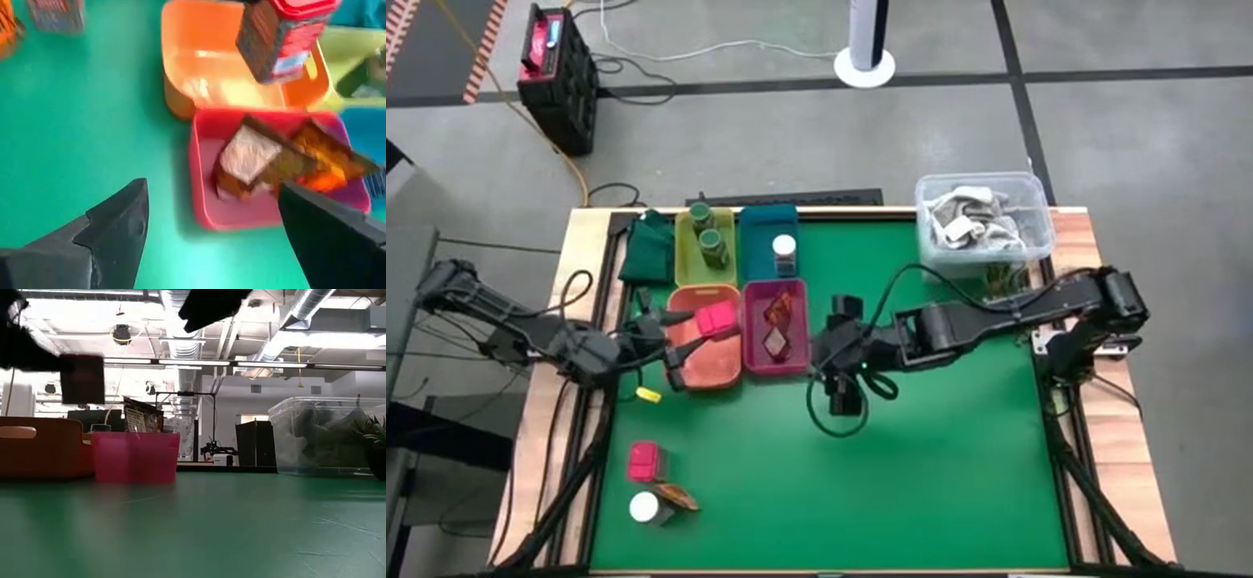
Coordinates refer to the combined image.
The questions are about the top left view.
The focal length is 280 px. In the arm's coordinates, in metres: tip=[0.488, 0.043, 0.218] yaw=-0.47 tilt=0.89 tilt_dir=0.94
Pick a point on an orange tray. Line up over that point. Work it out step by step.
Orange tray: at (196, 84)
Going straight down, the gripper lands at: (164, 257)
Offset right in the image ≈ 0.033 m
Offset up in the image ≈ 0.225 m
Image right, in the arm's axes = (cos(yaw), sin(yaw)) = (cos(-0.47), sin(-0.47)) = (0.892, -0.453)
Image up, in the arm's axes = (-sin(yaw), cos(yaw)) = (0.453, 0.892)
Move = offset right × image right + offset up × image up = 0.033 × (0.892, -0.453) + 0.225 × (0.453, 0.892) = (0.131, 0.186) m
Target = tip + move = (0.488, 0.043) + (0.131, 0.186) = (0.619, 0.229) m
Length of the move = √(0.131² + 0.186²) = 0.228 m
Lined up already (within 0.02 m)? 0.228 ≥ 0.02, so no
